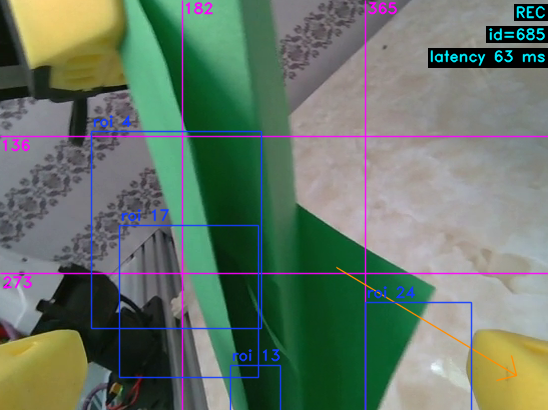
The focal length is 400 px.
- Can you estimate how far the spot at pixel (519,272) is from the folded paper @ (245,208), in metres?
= 0.265
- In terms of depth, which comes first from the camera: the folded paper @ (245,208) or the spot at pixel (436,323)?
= folded paper @ (245,208)
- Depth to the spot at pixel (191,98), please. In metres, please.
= 0.083
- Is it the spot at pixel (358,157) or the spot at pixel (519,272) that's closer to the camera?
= spot at pixel (519,272)
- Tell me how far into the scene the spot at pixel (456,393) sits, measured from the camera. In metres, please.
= 0.251
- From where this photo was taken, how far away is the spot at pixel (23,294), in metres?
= 0.381
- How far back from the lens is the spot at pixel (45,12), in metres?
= 0.094
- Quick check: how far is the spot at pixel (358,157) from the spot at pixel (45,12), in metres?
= 0.429
